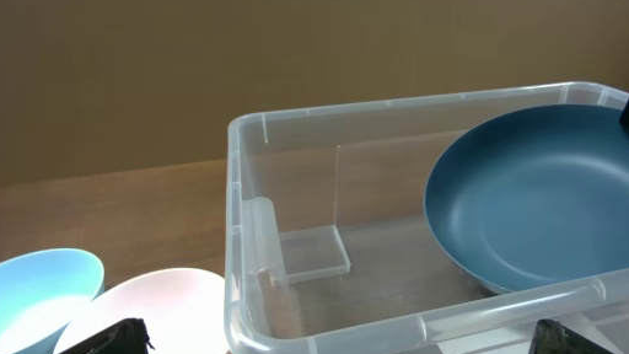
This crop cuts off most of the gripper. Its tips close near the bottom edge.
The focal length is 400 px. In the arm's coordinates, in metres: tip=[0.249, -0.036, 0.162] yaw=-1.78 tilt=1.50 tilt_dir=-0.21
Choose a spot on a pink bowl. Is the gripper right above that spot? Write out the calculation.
Pink bowl: pixel (172, 296)
Spot straight below the gripper: below the image
Error right in the image ≈ -0.136 m
Error up in the image ≈ 0.164 m
Image right, in the arm's axes = (cos(yaw), sin(yaw)) = (cos(-1.78), sin(-1.78)) = (-0.208, -0.978)
Image up, in the arm's axes = (-sin(yaw), cos(yaw)) = (0.978, -0.208)
Move = error right · image right + error up · image up = -0.136 · (-0.208, -0.978) + 0.164 · (0.978, -0.208) = (0.189, 0.099) m
Goal = tip + move = (0.249, -0.036) + (0.189, 0.099) = (0.438, 0.063) m
Distance to move = √(0.189² + 0.099²) = 0.213 m
Lined up (within 0.02 m)? 0.213 ≥ 0.02, so no
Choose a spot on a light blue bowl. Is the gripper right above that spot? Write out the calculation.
Light blue bowl: pixel (14, 306)
Spot straight below the gripper: below the image
Error right in the image ≈ -0.280 m
Error up in the image ≈ 0.176 m
Image right, in the arm's axes = (cos(yaw), sin(yaw)) = (cos(-1.78), sin(-1.78)) = (-0.208, -0.978)
Image up, in the arm's axes = (-sin(yaw), cos(yaw)) = (0.978, -0.208)
Move = error right · image right + error up · image up = -0.280 · (-0.208, -0.978) + 0.176 · (0.978, -0.208) = (0.230, 0.237) m
Goal = tip + move = (0.249, -0.036) + (0.230, 0.237) = (0.479, 0.201) m
Distance to move = √(0.230² + 0.237²) = 0.330 m
Lined up (within 0.02 m)? 0.330 ≥ 0.02, so no
